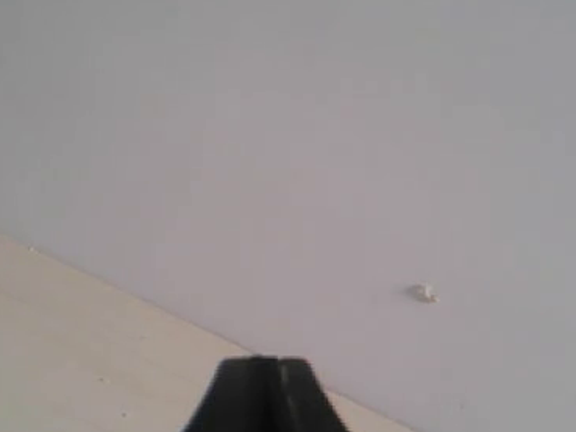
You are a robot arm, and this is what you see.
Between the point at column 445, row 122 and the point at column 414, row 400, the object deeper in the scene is the point at column 414, row 400.
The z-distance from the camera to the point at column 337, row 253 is 691 millimeters.
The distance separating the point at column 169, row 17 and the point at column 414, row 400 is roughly 416 millimeters.
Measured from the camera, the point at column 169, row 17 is 630 millimeters away.
